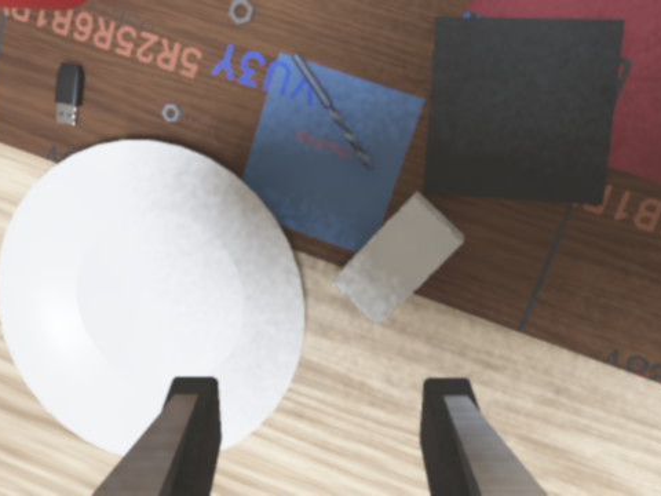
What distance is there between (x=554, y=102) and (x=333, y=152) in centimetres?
12.3

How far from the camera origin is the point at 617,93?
366mm

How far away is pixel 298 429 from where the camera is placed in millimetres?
432

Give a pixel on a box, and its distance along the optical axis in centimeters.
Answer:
[398, 259], 37.1 centimeters

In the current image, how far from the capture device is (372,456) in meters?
0.43

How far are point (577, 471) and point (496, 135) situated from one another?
0.660 ft

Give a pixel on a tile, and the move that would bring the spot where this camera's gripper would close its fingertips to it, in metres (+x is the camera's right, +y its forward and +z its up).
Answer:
(522,108), offset (0.106, 0.257, 0.103)

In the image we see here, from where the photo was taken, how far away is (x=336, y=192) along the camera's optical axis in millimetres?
402

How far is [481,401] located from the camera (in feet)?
1.34

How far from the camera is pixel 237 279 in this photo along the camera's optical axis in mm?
418

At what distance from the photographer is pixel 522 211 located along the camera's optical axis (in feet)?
1.26

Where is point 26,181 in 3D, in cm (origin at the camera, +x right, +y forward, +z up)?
(-19.6, 43.9, 4.3)

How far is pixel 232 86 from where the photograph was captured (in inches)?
15.89

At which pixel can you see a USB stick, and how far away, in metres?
(69, 93), 0.412 metres

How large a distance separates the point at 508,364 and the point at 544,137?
0.13 metres

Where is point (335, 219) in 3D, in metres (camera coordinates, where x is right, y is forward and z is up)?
(0.003, 0.405, 0.017)

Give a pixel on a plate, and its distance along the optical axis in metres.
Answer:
[148,291], 0.430 metres

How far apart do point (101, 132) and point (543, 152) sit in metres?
0.26

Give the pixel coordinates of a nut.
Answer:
[234,11]
